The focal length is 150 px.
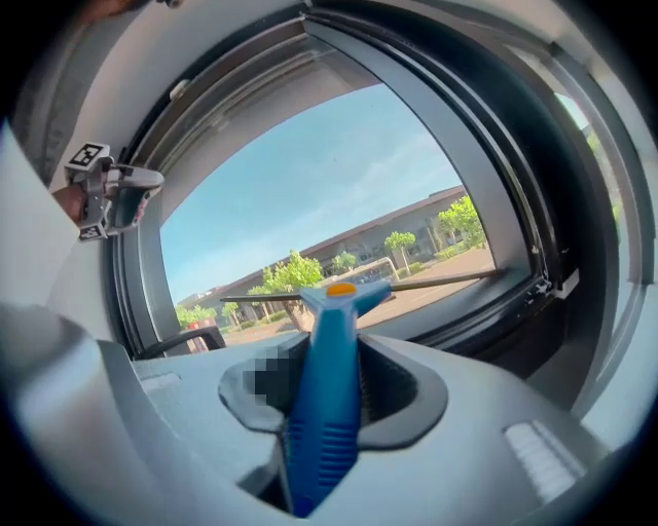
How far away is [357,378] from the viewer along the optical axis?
81mm

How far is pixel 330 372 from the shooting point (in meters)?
0.079

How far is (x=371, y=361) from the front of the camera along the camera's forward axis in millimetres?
83

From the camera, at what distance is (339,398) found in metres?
0.069

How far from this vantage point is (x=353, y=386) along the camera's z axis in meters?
0.076

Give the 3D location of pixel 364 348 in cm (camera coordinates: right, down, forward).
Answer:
(2.2, 5.8, 9.1)

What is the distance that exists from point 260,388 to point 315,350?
4.3 cm

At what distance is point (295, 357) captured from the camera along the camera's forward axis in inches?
3.06

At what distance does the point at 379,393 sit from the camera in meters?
0.072

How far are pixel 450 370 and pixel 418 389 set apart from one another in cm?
1.7

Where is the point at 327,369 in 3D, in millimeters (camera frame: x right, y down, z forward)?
(-2, 65, 80)

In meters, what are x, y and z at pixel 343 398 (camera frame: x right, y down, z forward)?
(0.007, 0.078, 0.069)

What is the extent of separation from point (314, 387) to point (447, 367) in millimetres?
71

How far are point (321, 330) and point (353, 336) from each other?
2.2cm

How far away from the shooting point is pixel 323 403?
6.3 cm

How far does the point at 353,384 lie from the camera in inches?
3.02
